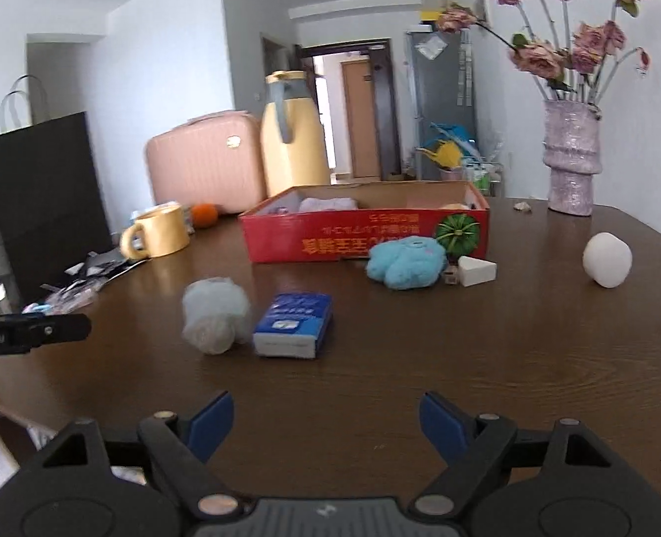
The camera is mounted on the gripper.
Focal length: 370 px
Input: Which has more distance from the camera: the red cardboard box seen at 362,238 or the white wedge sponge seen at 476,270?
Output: red cardboard box
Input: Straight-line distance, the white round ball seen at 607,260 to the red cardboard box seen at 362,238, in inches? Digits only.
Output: 12.0
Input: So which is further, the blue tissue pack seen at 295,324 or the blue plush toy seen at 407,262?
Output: blue plush toy
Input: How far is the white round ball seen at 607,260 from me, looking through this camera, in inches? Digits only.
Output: 13.1
